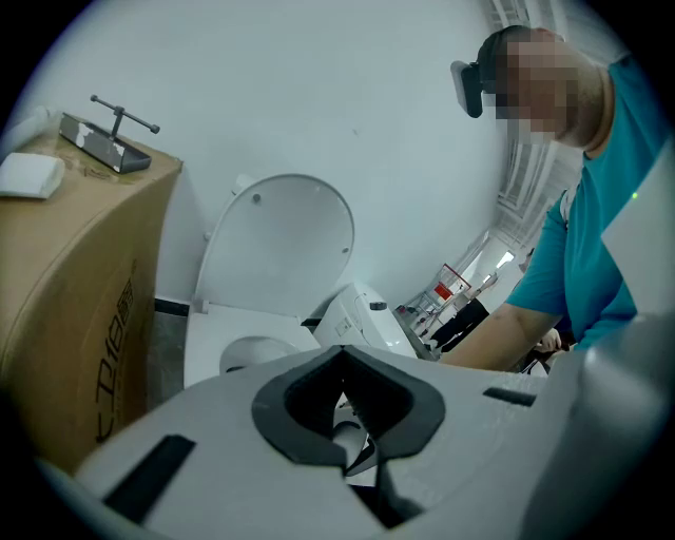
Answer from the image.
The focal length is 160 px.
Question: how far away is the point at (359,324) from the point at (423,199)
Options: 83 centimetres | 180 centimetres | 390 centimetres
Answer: 83 centimetres

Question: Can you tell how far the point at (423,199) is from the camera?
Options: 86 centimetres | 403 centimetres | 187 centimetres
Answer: 86 centimetres

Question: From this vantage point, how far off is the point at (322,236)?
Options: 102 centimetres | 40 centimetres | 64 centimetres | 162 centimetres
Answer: 40 centimetres

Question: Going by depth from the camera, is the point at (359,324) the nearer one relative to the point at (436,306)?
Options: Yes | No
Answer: Yes

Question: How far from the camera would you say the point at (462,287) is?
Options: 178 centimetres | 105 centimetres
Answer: 178 centimetres

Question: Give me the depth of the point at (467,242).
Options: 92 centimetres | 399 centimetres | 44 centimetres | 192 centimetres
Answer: 192 centimetres

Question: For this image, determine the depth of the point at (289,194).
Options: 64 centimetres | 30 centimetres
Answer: 30 centimetres

